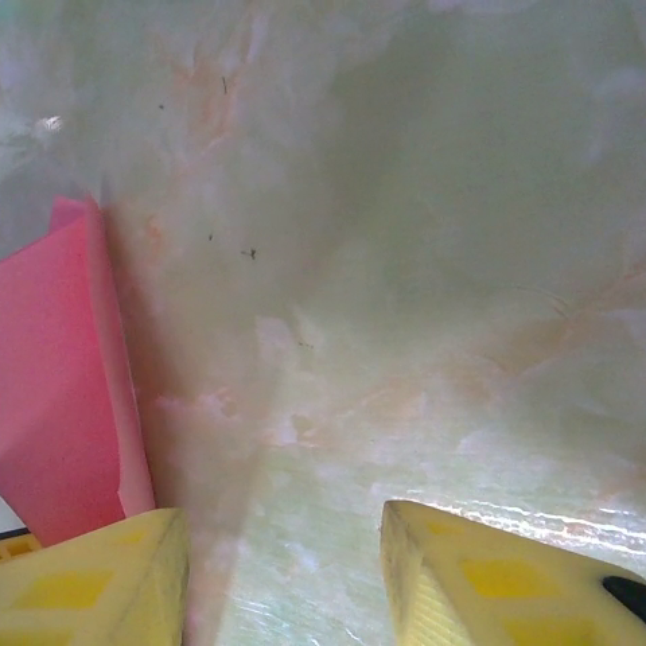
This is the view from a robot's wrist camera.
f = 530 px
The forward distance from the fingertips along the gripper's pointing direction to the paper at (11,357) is 9.0 centimeters.
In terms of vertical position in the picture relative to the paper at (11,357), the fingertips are further down.
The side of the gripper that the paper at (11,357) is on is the left.
